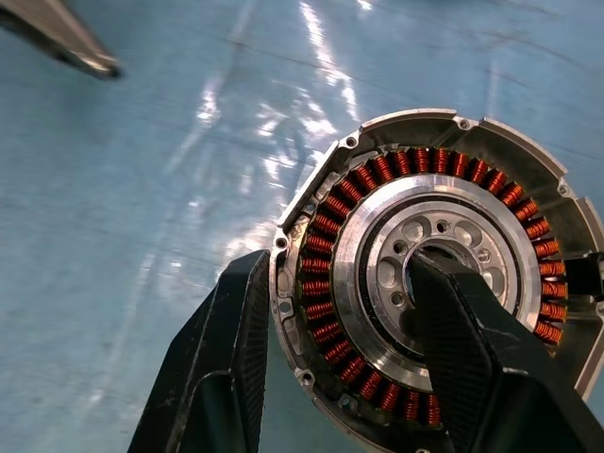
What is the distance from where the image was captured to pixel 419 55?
15.3cm

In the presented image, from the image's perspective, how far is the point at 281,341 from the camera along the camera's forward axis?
10.0cm

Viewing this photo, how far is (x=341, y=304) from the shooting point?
10.2 centimetres

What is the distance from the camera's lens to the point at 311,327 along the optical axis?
0.105 meters

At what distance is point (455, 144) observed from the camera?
117 mm

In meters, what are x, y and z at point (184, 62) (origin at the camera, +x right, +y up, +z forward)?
(-0.044, 0.065, 0.144)

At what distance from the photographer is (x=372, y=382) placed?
10.1cm

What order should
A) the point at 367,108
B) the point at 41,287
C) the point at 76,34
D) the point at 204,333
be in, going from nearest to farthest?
the point at 204,333, the point at 76,34, the point at 41,287, the point at 367,108

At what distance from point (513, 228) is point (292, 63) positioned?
0.101 m

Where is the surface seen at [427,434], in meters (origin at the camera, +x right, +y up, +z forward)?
(0.035, -0.055, 0.099)

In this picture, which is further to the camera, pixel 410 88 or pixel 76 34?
pixel 410 88

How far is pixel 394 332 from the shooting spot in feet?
0.326

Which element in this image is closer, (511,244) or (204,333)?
(204,333)

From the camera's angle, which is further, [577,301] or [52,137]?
[52,137]

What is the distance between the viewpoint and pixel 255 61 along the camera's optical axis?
0.480ft

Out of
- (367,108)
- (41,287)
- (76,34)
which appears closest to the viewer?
(76,34)

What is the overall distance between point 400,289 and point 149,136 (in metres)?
0.104

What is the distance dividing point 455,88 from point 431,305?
104 millimetres

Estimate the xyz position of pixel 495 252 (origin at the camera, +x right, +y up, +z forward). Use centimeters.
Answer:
(5.6, -0.7, 10.5)

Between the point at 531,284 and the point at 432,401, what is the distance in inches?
1.70

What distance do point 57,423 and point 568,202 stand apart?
171 mm

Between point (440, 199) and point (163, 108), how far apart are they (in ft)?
0.342

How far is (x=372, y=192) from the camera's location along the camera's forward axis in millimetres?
108
